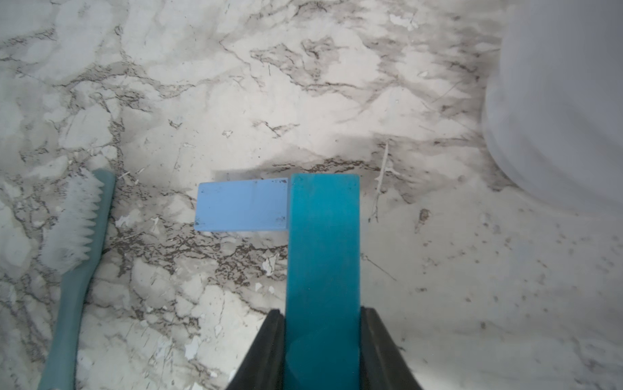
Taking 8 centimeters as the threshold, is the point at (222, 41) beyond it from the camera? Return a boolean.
True

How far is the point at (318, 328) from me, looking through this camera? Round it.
8 centimeters

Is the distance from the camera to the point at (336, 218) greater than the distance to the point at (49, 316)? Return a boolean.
False

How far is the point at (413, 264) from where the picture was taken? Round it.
12 centimeters

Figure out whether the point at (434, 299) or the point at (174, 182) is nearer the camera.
The point at (434, 299)

